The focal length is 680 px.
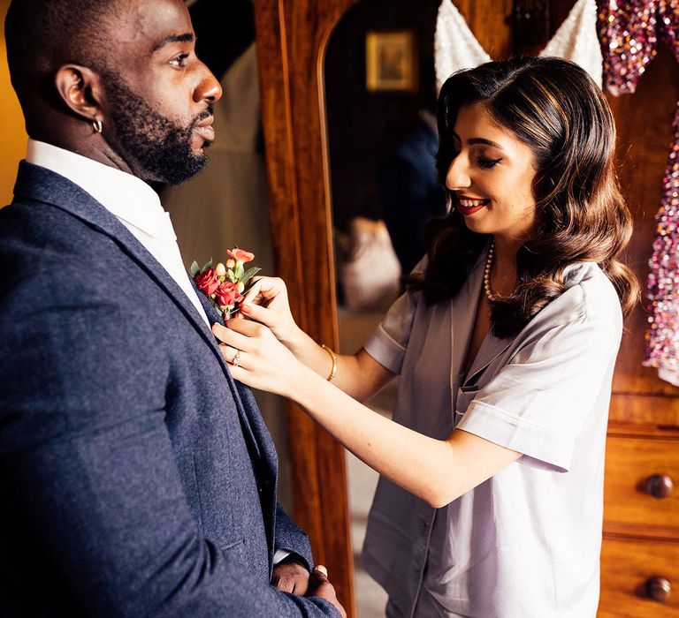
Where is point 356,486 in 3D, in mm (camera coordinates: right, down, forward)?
(51, 525, 2023)

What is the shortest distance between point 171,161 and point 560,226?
709 mm

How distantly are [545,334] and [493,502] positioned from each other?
13.5 inches

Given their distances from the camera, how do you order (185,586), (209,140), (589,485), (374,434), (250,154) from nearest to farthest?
(185,586) → (209,140) → (374,434) → (589,485) → (250,154)

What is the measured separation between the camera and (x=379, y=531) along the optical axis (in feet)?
5.14

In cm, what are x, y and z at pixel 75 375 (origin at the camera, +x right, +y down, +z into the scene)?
(-26, 7, 69)

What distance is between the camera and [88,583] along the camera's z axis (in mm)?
711

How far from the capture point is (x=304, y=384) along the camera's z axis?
1095mm

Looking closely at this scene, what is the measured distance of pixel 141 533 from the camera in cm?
71

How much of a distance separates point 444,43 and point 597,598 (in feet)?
4.14

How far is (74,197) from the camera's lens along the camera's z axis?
0.81 metres

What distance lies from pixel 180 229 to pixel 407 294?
783mm

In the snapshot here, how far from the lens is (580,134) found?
47.5 inches

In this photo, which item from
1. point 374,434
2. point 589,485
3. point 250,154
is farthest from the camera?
point 250,154

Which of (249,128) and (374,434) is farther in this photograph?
(249,128)

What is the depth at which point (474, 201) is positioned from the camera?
1.29 m

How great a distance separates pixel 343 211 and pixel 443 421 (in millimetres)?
719

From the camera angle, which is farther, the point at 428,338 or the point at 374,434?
the point at 428,338

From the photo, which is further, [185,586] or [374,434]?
[374,434]

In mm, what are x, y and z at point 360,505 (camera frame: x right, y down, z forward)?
(62, 592, 2057)

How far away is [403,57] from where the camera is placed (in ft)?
5.98

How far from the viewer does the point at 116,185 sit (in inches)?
33.9

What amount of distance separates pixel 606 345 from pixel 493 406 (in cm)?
23
